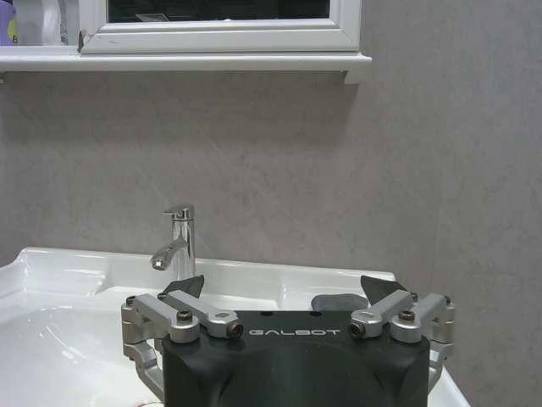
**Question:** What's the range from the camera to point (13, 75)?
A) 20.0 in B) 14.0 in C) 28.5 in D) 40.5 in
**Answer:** C)

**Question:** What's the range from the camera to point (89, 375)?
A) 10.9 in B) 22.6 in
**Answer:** B)

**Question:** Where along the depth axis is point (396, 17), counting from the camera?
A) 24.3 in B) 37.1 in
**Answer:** A)

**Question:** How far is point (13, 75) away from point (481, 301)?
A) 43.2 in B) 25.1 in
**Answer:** A)

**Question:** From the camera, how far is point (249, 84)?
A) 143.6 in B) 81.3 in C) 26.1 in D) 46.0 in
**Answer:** C)

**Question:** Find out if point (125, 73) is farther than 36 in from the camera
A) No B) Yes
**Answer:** A)

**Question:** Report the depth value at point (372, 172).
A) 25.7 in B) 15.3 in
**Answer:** A)

